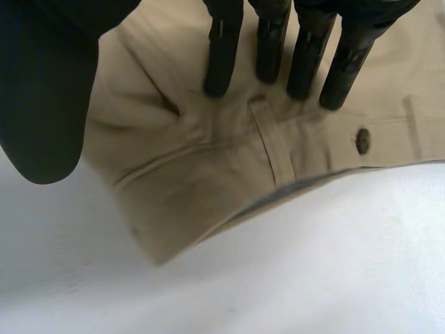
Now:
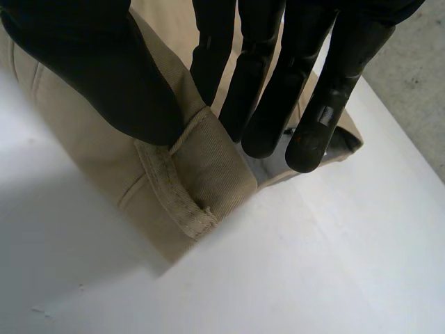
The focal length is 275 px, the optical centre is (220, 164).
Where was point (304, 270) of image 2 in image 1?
[368, 265]
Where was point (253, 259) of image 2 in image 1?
[319, 241]
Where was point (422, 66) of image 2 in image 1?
out of view
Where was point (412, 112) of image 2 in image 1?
out of view
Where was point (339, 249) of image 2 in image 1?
[415, 256]
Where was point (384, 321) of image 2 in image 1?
out of view
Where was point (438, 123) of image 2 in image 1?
out of view
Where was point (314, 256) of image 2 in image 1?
[383, 255]
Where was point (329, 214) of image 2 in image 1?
[416, 218]
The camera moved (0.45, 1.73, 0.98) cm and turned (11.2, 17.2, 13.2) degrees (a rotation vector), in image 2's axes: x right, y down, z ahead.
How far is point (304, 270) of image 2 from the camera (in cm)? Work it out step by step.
Same point in image 1: (368, 265)
Lens distortion: small
Corrected for the turn = (368, 265) rotated by (-11.2, -17.2, -13.2) degrees = (305, 287)
Parallax in y = 287 - 270 = 17 px
Pixels from centre = 287 - 164 = 123 px
Depth = (focal length · move down - pixels from centre · move ahead) / parallax = (275 · 1.73 - 123 · 0.98) / 17 = (475.75 - 120.54) / 17 = 355.21 / 17 = 20.9 cm
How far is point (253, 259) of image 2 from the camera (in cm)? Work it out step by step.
Same point in image 1: (319, 241)
Lens distortion: small
Corrected for the turn = (319, 241) rotated by (-11.2, -17.2, -13.2) degrees = (257, 279)
Parallax in y = 279 - 259 = 20 px
Pixels from centre = 279 - 164 = 115 px
Depth = (focal length · move down - pixels from centre · move ahead) / parallax = (275 · 1.73 - 115 · 0.98) / 20 = (475.75 - 112.7) / 20 = 363.05 / 20 = 18.2 cm
